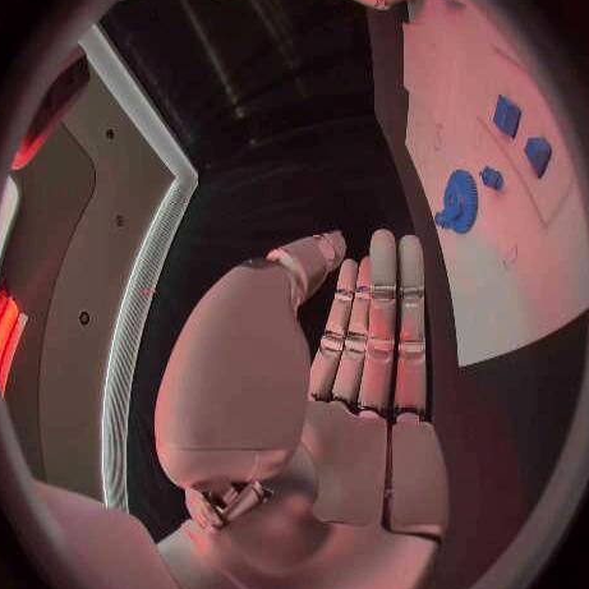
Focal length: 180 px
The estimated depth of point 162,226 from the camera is 115cm.
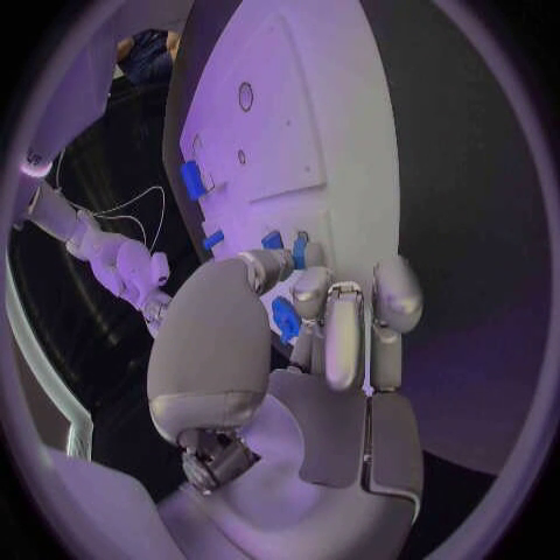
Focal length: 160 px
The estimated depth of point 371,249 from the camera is 10cm.
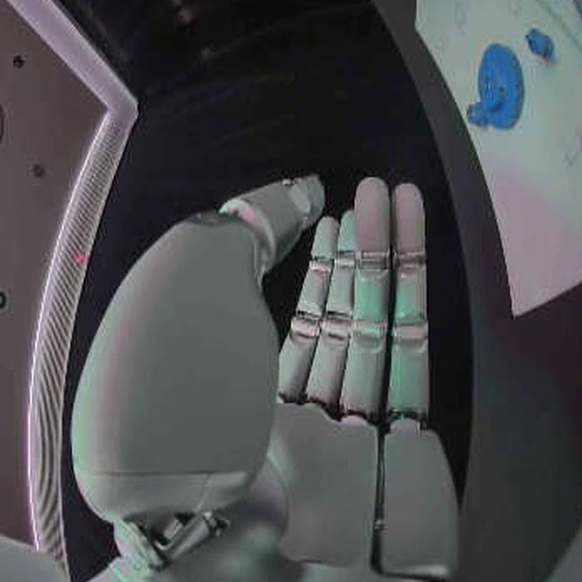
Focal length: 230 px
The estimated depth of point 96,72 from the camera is 83cm.
